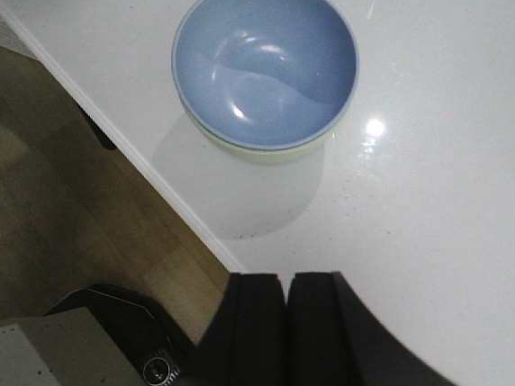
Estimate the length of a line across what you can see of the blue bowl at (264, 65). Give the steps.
True span: about 13.3 cm
Edge pixels: (172, 66), (356, 66)
Apparent span = 356 - 172 = 184 px
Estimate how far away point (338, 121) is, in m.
0.315
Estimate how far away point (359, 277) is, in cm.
33.7
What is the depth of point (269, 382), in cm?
7.4
